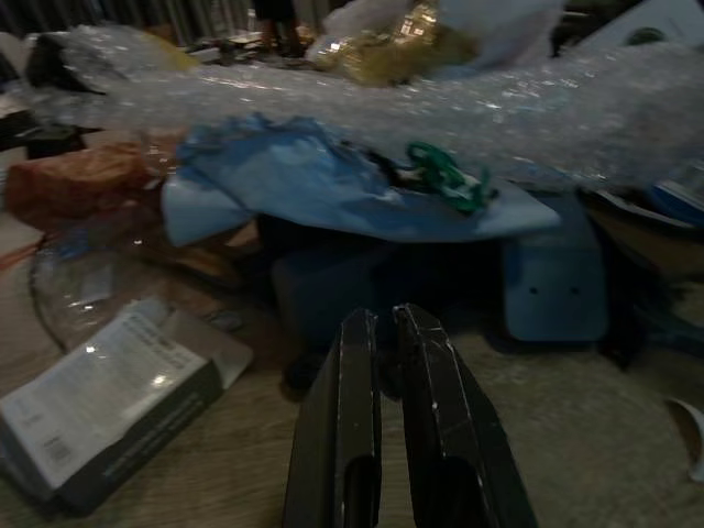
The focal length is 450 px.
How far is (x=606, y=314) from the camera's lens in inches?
9.45

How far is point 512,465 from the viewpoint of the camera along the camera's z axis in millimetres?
65

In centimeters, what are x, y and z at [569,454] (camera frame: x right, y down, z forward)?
(9.4, 8.4, 19.5)

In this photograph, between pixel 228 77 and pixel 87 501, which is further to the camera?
pixel 228 77

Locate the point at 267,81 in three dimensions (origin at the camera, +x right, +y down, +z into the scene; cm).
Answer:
(-4.4, -9.2, 22.6)

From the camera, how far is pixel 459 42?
24.3 cm

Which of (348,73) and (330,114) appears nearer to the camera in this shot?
(330,114)

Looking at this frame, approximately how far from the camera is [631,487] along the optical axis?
182mm

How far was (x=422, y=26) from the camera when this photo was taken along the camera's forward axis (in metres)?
0.247

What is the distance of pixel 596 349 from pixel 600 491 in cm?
8.1

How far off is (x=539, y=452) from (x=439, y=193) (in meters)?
0.123

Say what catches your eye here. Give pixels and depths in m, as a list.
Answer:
- small printed carton [103, 403]: 0.206 m

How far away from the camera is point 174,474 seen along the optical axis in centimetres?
20.4

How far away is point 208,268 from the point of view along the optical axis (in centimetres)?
32.4

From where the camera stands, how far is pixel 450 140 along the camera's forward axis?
0.201 m

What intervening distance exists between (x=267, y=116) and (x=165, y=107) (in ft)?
0.192

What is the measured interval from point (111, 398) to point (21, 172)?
0.180 meters
